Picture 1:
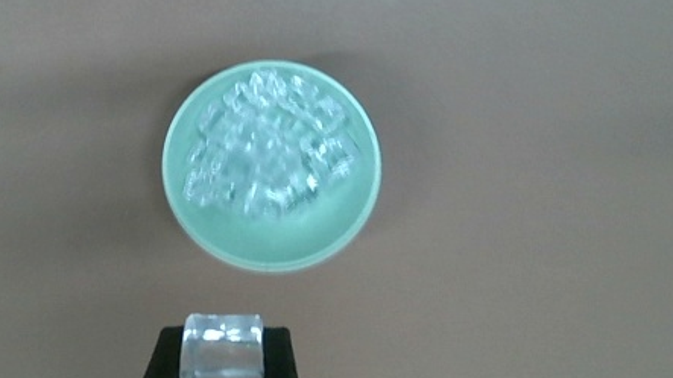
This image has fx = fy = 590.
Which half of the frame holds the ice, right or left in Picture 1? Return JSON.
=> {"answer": "left"}
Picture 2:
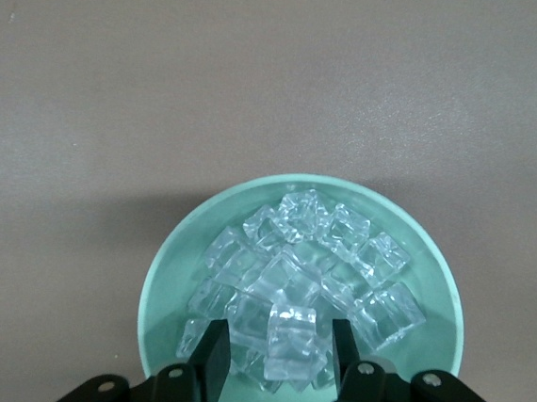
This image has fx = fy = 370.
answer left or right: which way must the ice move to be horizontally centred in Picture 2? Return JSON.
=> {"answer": "left"}
